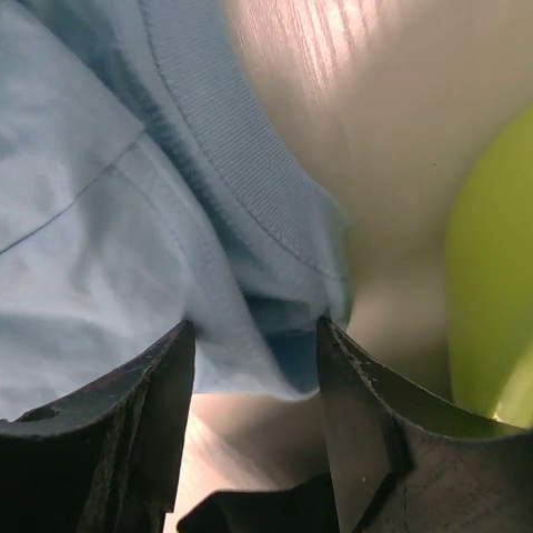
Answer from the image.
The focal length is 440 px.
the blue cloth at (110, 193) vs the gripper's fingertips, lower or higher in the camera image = higher
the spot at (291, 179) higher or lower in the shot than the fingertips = higher
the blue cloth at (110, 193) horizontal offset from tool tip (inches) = left 2
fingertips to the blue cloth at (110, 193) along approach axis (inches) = 1
